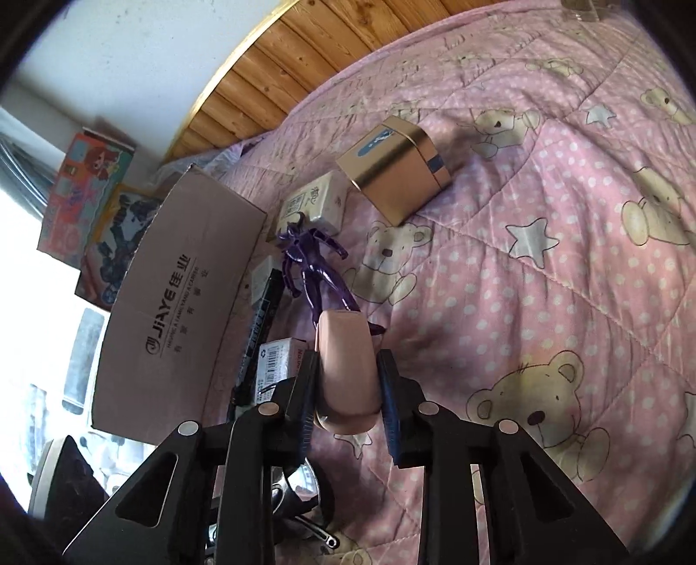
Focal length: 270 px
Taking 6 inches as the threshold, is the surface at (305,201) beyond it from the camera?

Yes.

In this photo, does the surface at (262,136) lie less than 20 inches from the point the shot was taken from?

No.

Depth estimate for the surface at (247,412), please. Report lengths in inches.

2.9 inches.

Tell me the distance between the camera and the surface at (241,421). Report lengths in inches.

2.7 inches.

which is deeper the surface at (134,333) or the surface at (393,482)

The surface at (134,333).

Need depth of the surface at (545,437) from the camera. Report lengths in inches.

2.7 inches.

